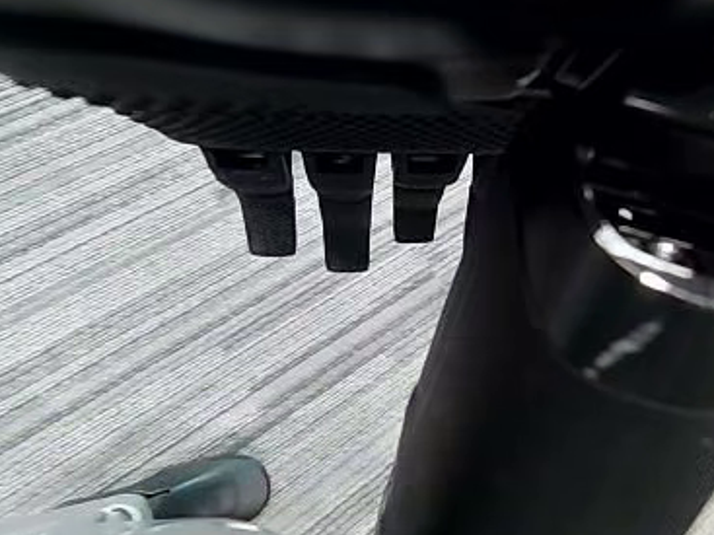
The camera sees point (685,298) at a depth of 2 inches.
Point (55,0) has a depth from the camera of 2 inches.
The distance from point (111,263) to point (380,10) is 22 inches.
